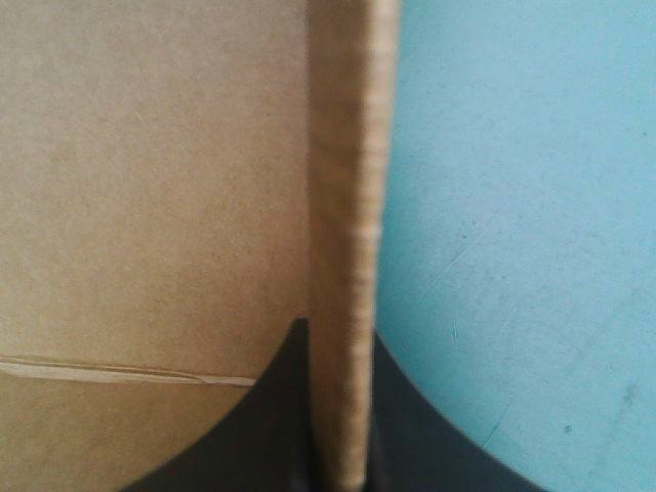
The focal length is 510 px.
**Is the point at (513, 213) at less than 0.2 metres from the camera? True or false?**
false

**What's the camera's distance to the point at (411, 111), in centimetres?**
roughly 31.4 centimetres

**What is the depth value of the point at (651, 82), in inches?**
roughly 11.7 inches

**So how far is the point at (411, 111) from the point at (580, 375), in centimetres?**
roughly 17.9 centimetres

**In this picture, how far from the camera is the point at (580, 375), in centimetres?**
roughly 27.9 centimetres

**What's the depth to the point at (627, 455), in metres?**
roughly 0.270 metres

